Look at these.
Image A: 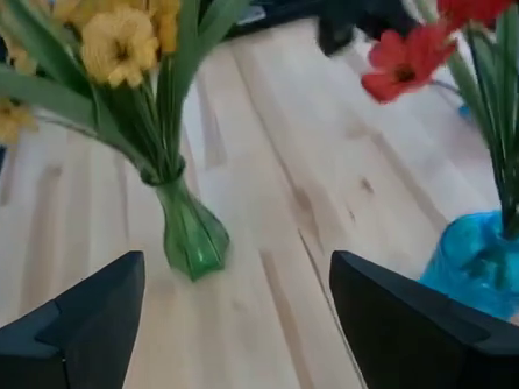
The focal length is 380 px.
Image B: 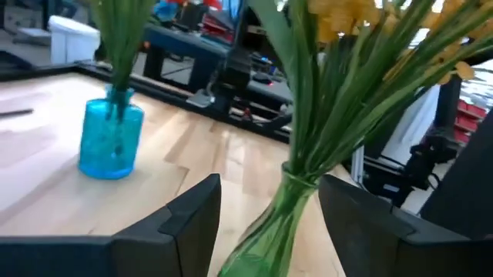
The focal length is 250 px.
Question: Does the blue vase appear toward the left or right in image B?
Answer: left

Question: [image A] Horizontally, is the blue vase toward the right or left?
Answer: right

